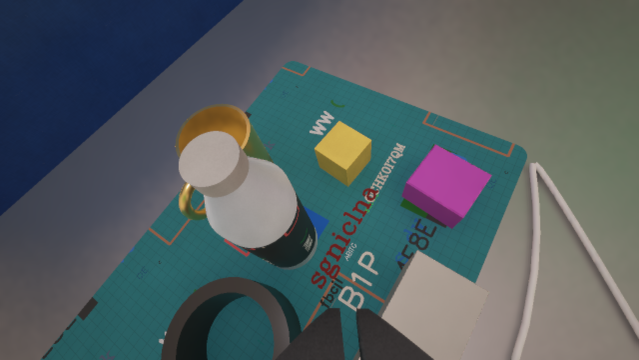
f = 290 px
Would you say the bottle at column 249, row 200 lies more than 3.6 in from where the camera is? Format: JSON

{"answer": true}

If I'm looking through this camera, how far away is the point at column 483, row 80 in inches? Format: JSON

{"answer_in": 13.5}

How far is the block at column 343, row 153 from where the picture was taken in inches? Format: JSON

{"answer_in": 11.0}

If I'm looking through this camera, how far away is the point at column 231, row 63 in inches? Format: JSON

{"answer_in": 16.2}

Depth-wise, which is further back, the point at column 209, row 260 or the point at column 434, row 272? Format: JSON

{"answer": "point at column 209, row 260"}

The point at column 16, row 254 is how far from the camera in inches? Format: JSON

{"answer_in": 12.9}

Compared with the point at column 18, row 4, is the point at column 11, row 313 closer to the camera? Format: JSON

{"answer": true}

